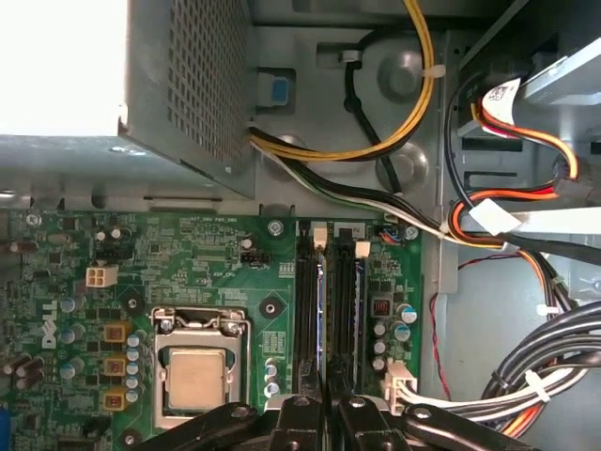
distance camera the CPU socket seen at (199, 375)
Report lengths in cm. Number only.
19.5
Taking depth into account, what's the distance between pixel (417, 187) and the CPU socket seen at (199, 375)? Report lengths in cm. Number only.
15.7
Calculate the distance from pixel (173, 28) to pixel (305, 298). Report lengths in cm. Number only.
14.3
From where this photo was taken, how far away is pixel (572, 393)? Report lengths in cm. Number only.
22.1
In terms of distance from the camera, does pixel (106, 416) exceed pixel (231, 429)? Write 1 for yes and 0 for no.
1
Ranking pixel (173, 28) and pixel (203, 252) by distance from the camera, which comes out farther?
pixel (203, 252)
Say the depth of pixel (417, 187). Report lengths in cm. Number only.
21.0
